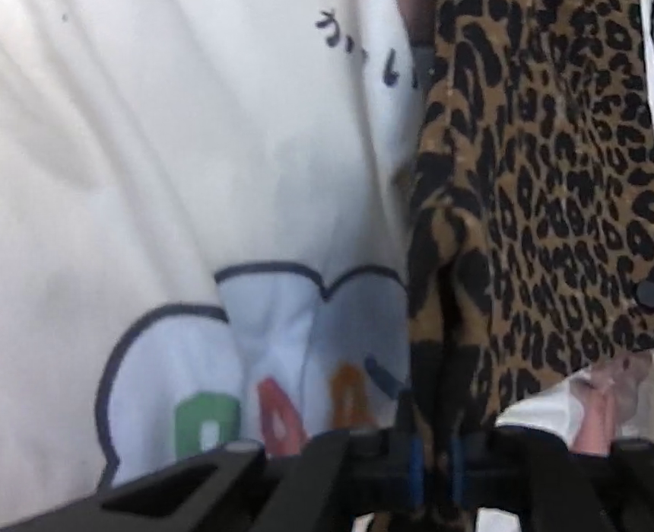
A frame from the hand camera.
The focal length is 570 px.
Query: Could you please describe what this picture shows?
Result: A black gripper is in front of a white fabric with a cloud-like outline and colorful letters, beside a brown and black leopard-print fabric.
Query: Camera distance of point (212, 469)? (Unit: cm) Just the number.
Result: 8.9
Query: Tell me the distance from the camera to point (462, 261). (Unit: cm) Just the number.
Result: 13.8
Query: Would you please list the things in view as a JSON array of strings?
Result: ["white printed fabric", "leopard-print fabric", "pink and white fabric", "black gripper"]
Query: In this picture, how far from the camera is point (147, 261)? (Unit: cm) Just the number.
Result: 14.6
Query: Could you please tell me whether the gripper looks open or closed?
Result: It looks closed or nearly closed
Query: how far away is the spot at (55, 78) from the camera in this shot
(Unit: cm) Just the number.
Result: 12.6
